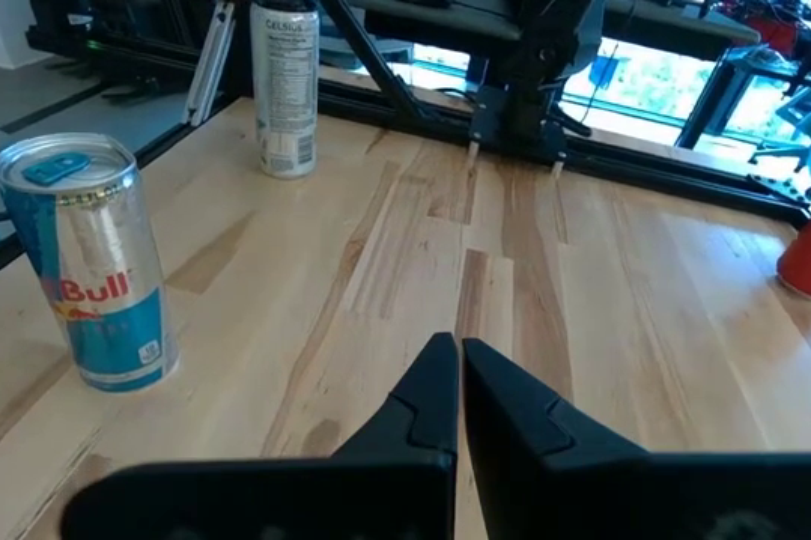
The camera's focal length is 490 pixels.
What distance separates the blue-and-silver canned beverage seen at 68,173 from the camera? around 208 mm
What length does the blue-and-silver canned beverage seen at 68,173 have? around 138 mm
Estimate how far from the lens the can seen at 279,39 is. around 402 mm
